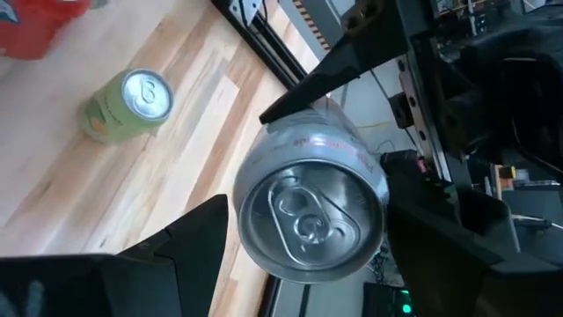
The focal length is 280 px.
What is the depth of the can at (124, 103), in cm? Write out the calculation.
Actual span ~ 6.2 cm
Endpoints: (112, 79), (140, 134)
Span in the image = sqrt((140 - 112)**2 + (134 - 79)**2) = 62 px
Depth = focal length * actual span / span in the image = 280 * 6.2 / 62 = 28.0 cm
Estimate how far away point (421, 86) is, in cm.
14.9
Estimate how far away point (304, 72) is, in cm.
72.5
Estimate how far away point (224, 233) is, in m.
0.096
